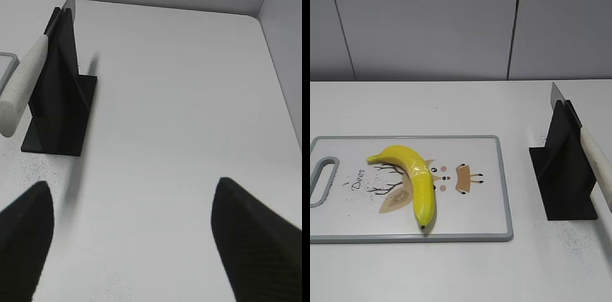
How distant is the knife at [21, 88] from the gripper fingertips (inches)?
7.7 inches

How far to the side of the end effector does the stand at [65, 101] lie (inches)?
3.5 inches left

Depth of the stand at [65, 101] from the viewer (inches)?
16.2 inches

